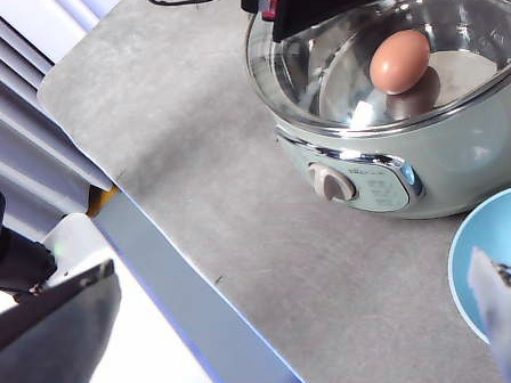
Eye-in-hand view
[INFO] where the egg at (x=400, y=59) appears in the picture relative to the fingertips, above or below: above
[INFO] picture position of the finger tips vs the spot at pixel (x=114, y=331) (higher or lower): higher
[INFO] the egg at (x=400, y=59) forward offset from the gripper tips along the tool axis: 30.1 centimeters
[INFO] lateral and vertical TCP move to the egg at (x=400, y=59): right 8.1 centimeters / up 0.9 centimeters
